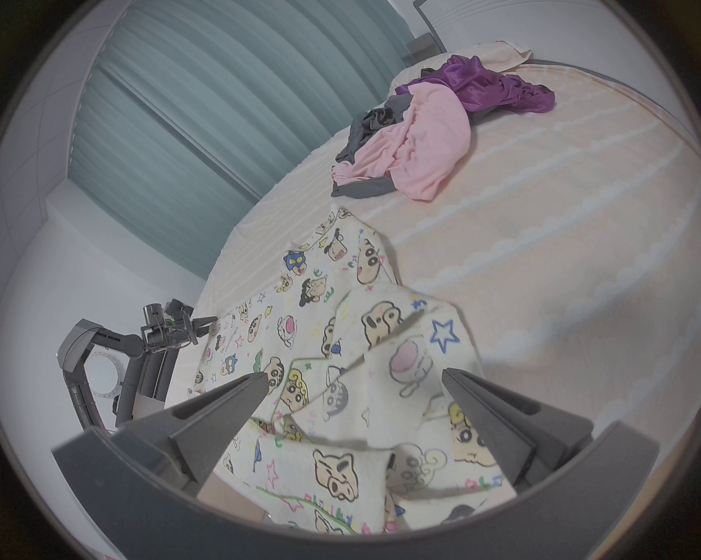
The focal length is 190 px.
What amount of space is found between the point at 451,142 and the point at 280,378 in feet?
1.30

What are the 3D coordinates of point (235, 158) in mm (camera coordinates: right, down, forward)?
(-906, -964, 1199)

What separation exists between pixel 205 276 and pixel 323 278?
2.67 meters

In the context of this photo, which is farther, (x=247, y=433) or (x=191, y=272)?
(x=191, y=272)

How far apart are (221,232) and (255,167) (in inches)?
31.59

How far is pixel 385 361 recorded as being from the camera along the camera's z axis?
0.15 meters

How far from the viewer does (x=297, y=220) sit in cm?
47.9

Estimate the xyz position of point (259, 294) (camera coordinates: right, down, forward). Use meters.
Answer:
(-0.187, 0.031, 0.366)

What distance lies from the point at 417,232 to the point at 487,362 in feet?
0.51

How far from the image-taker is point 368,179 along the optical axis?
12.40 inches

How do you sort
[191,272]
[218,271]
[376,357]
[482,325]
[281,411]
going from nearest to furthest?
1. [482,325]
2. [376,357]
3. [281,411]
4. [218,271]
5. [191,272]

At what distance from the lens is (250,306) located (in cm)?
37.0

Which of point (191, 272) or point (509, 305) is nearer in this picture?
point (509, 305)

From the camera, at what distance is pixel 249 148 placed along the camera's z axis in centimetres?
116.3

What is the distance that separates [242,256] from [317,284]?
0.57m

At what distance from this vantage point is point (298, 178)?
80.5 centimetres

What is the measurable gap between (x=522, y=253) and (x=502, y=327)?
0.07 m

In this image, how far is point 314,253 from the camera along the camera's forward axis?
0.32 metres

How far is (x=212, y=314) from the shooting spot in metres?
0.58

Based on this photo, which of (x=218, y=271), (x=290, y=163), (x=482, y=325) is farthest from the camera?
(x=290, y=163)

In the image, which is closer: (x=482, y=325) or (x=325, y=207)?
(x=482, y=325)

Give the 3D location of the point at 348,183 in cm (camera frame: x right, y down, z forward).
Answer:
(-0.3, -19.2, 35.4)

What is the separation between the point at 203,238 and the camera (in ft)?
5.56
